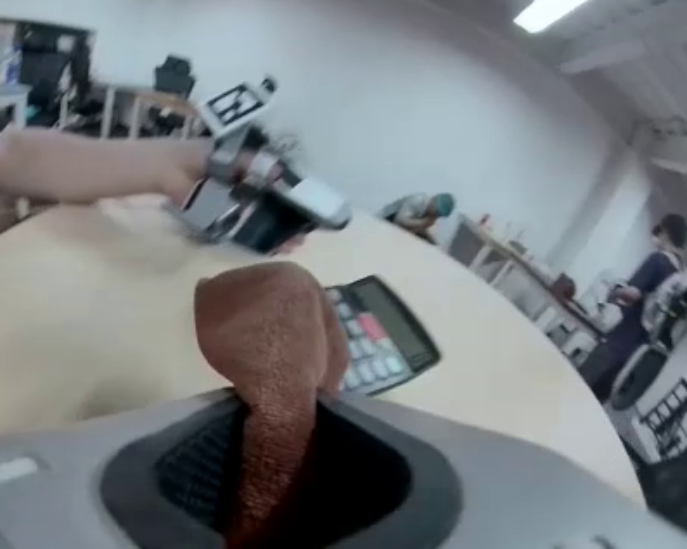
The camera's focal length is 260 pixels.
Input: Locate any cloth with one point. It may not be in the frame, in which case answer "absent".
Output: column 269, row 374
